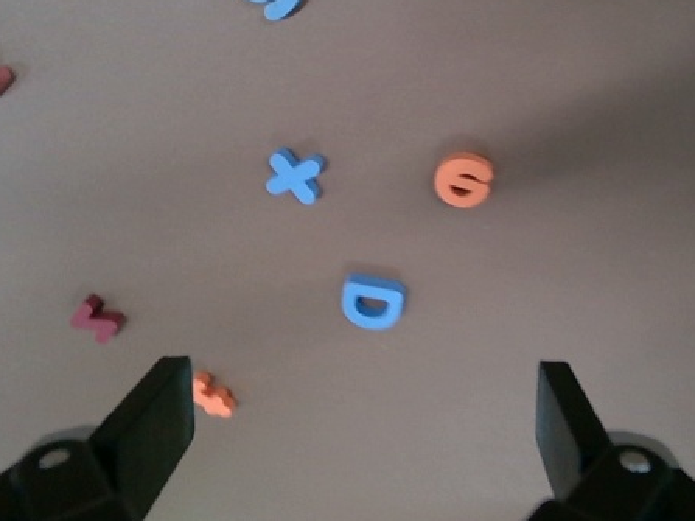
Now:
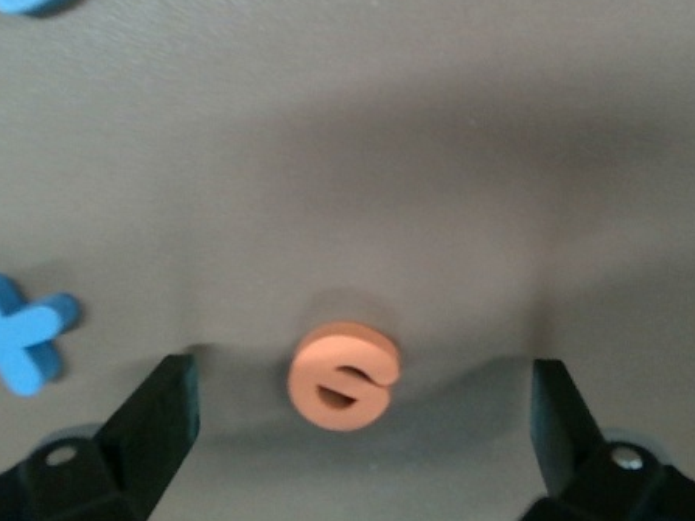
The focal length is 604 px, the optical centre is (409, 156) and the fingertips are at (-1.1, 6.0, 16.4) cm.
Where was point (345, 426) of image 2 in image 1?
[466, 205]
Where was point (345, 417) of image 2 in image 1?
[466, 200]
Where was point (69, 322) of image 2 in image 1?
[322, 167]
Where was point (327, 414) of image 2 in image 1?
[455, 199]
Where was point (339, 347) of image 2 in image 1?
[459, 165]
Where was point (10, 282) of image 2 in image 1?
[290, 151]
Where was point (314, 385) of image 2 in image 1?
[447, 184]
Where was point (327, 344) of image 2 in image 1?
[453, 163]
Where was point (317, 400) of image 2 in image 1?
[450, 192]
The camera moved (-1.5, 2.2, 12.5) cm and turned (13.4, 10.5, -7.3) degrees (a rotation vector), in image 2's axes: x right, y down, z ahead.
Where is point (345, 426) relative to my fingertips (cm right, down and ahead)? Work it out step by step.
Same point in image 1: (466, 205)
Lens distortion: small
With the camera's turn undone = (466, 205) rotated by (-13.4, -10.5, 7.3) degrees = (338, 353)
Disparity in y = 353 - 426 = -73 px
Pixels from centre = 353 - 156 = 197 px
Depth = (focal length · move down - pixels from centre · move ahead) / disparity = (604 · 2.2 - 197 · 12.5) / (-73) = (1328.8 - 2462.5) / (-73) = -1133.7 / (-73) = 15.5 cm
Right of the camera = (x - centre x) · depth / focal length = (345 - 409) · 15.5 / 604 = -1.6 cm
Down from the camera = (y - centre y) · depth / focal length = (426 - 156) · 15.5 / 604 = 6.9 cm
Offset = (right, down, depth) - fingertips = (-1.6, 6.9, 15.5) - (-1.1, 6.0, 16.4) = (-0.5, 0.9, -0.9) cm
Between the fingers? yes
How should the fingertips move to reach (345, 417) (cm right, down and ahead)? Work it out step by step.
Same point in image 1: (466, 200)
Lens distortion: small
With the camera's turn undone = (466, 200) rotated by (-13.4, -10.5, 7.3) degrees = (339, 347)
Disparity in y = 347 - 417 = -70 px
Pixels from centre = 347 - 156 = 191 px
Depth = (focal length · move down - pixels from centre · move ahead) / disparity = (604 · 2.2 - 191 · 12.5) / (-70) = (1328.8 - 2387.5) / (-70) = -1058.7 / (-70) = 15.1 cm
Right of the camera = (x - centre x) · depth / focal length = (345 - 409) · 15.1 / 604 = -1.6 cm
Down from the camera = (y - centre y) · depth / focal length = (417 - 156) · 15.1 / 604 = 6.5 cm
Offset = (right, down, depth) - fingertips = (-1.6, 6.5, 15.1) - (-1.1, 6.0, 16.4) = (-0.5, 0.5, -1.3) cm
Between the fingers? yes
